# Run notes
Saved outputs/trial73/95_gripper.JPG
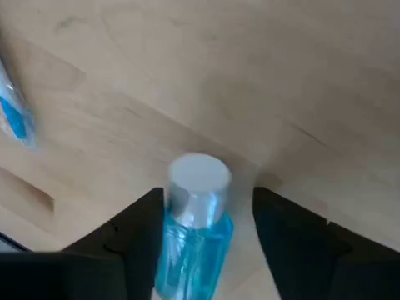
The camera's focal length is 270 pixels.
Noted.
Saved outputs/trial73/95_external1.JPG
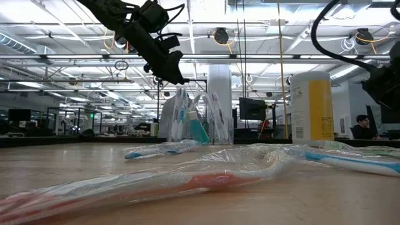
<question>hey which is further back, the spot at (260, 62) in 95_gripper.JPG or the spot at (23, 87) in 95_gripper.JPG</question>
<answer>The spot at (23, 87) in 95_gripper.JPG.</answer>
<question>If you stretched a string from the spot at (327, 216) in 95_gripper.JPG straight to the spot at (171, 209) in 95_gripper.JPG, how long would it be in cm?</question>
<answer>6.4 cm.</answer>
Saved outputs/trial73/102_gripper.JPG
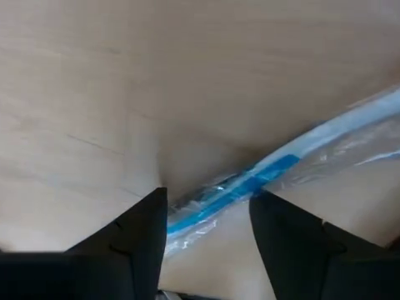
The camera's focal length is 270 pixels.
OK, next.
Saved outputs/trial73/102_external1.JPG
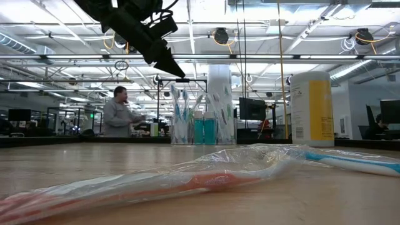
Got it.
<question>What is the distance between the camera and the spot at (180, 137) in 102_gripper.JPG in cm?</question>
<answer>9.8 cm.</answer>
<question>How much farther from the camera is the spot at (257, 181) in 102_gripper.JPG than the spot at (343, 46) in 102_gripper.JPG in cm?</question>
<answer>3.0 cm.</answer>
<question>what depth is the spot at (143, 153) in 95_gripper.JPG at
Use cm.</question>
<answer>12.6 cm.</answer>
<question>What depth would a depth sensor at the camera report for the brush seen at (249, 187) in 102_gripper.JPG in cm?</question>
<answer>10.7 cm.</answer>
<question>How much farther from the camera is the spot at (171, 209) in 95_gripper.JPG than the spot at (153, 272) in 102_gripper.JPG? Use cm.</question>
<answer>2.5 cm.</answer>
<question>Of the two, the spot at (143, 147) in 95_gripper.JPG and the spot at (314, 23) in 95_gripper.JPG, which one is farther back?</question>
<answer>The spot at (143, 147) in 95_gripper.JPG.</answer>
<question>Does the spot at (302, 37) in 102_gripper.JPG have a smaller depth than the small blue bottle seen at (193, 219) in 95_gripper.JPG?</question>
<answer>Yes.</answer>
